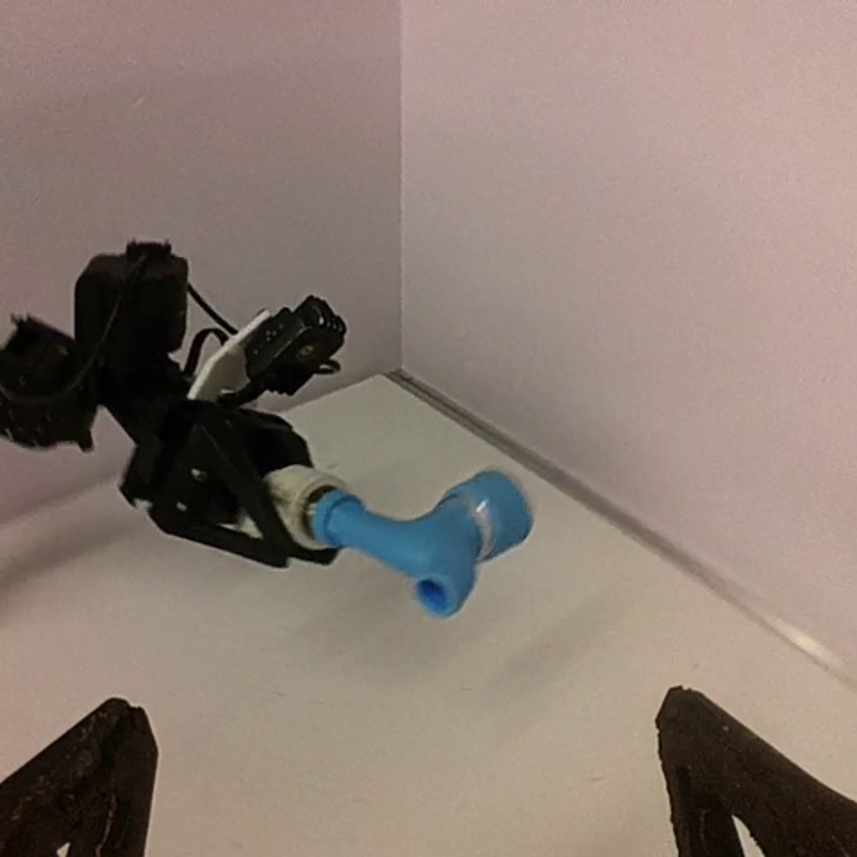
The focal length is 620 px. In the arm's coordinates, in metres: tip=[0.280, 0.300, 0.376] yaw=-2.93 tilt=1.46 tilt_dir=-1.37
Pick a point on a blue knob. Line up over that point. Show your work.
Blue knob: at (482, 518)
Spot straight below the gripper: below the picture
Error right in the picture: about 0.039 m
Error up in the picture: about 0.146 m
Picture right, in the arm's axes = (cos(yaw), sin(yaw)) = (cos(-2.93), sin(-2.93)) = (-0.978, -0.210)
Picture up, in the arm's axes = (-sin(yaw), cos(yaw)) = (0.210, -0.978)
Move = error right * picture right + error up * picture up = 0.039 * (-0.978, -0.210) + 0.146 * (0.210, -0.978) = (-0.007, -0.151) m
Goal = tip + move = (0.280, 0.300) + (-0.007, -0.151) = (0.273, 0.149) m
Distance to move = sqrt((-0.007)^2 + (-0.151)^2) = 0.151 m
Lined up already (within 0.02 m)? 0.151 >= 0.02, so no
